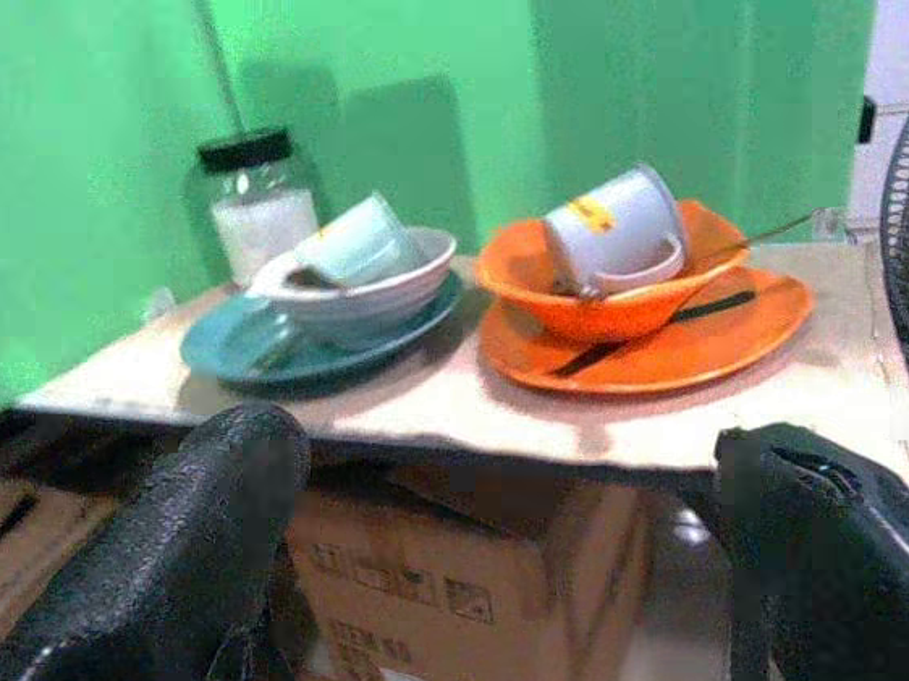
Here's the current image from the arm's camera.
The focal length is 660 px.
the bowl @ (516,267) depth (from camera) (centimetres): 48.4
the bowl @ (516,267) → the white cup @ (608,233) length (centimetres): 7.8
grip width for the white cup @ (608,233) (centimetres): 8.5
